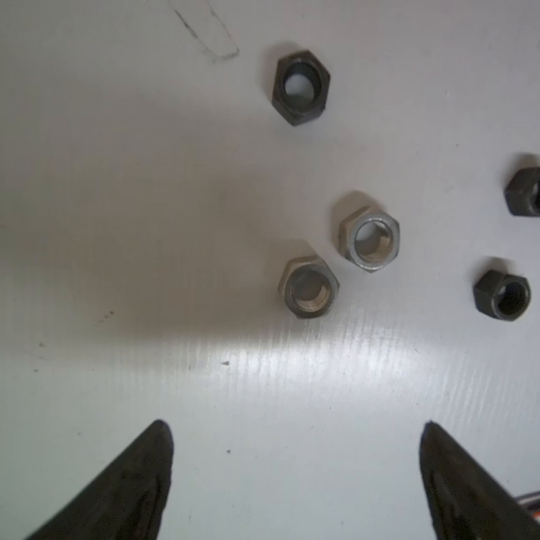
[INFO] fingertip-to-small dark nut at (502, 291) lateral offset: 10.0cm to the right
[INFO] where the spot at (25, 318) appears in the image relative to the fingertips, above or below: above
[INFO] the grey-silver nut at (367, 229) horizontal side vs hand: right
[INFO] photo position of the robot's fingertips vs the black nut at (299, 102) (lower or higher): lower
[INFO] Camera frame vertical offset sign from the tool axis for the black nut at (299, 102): up
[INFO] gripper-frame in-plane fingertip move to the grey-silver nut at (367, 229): 3.3cm to the right; 4.2cm up
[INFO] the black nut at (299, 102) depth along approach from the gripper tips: 7.7cm
